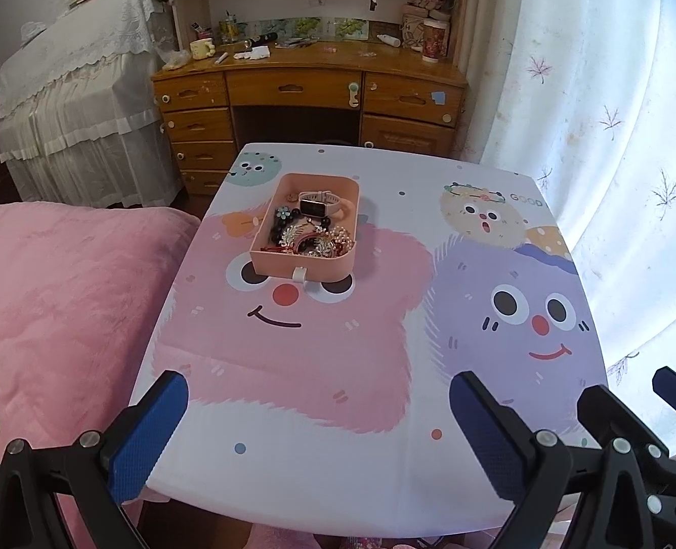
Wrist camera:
How far does the camera sit from the spot at pixel 132,353?
1. 12.0 inches 2. 4.0 inches 3. 6.9 inches 4. 20.7 inches
Answer: 4.
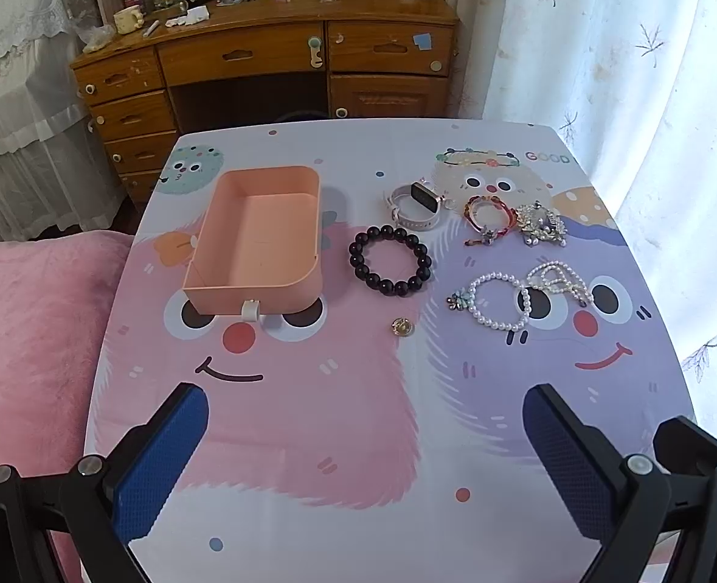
How far does the camera sit from the spot at pixel 508,363?
1. 13.5 inches 2. 40.7 inches 3. 23.4 inches
Answer: 1.
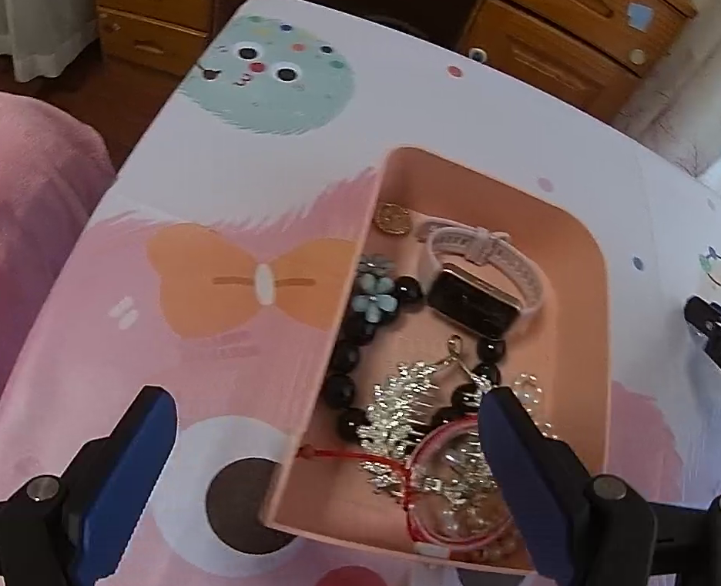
How far does the camera sit from the spot at pixel 403,238?
1. 48.1 inches 2. 28.4 inches 3. 16.8 inches 4. 9.9 inches
Answer: 4.
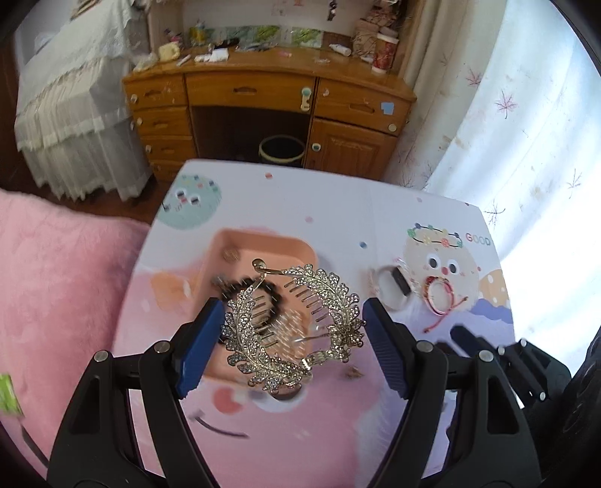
How far does the camera sit from the spot at pixel 245,169?
1. 16.0 inches 2. 30.1 inches
Answer: 1.
